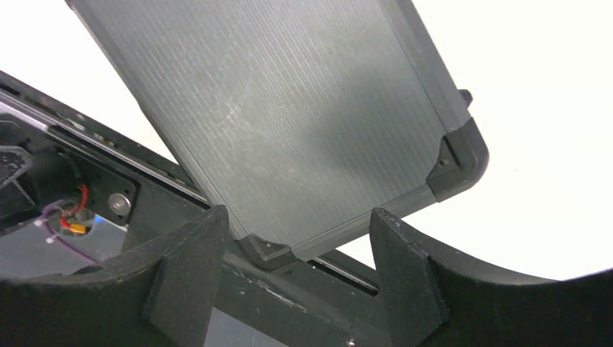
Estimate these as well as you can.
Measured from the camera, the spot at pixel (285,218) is 256 millimeters away.
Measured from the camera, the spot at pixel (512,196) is 314 millimeters away.
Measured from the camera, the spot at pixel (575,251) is 320 millimeters away.
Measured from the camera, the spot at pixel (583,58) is 268 millimeters away.
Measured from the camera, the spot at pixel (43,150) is 380 millimeters away.
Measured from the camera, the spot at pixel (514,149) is 300 millimeters away.
